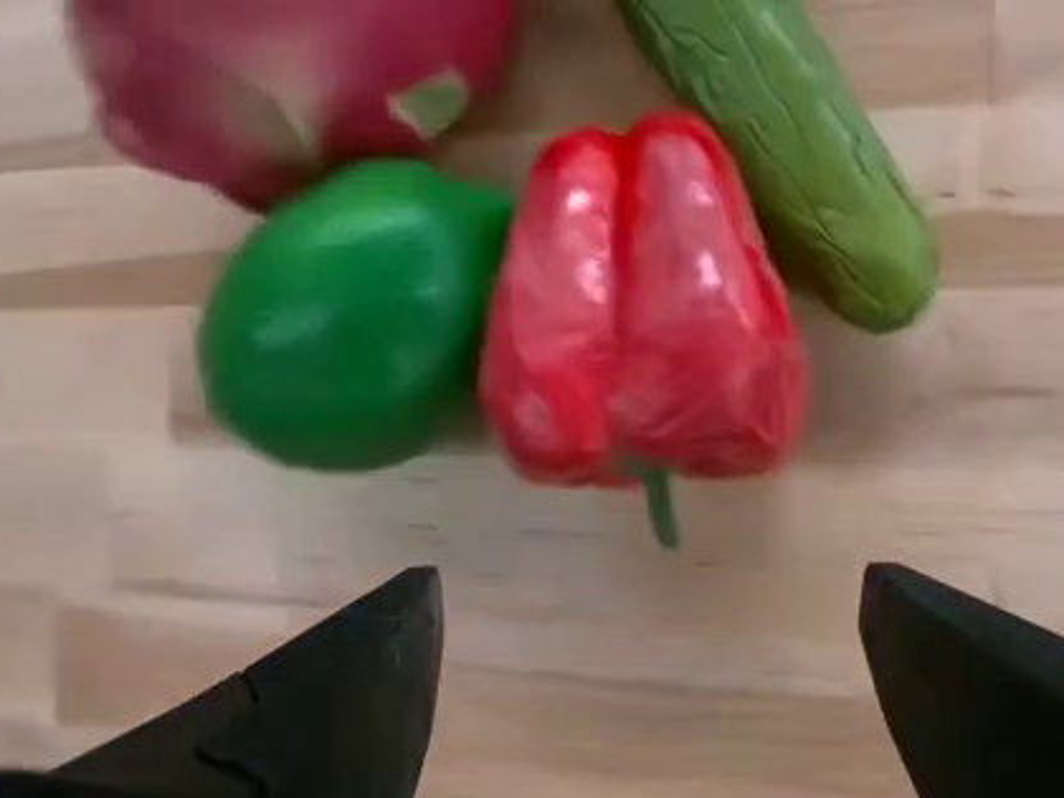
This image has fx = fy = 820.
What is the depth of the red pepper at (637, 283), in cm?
17.0
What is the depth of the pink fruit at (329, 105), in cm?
18.1
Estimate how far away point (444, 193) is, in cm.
18.5
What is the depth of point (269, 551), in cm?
24.6
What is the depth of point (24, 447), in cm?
26.7
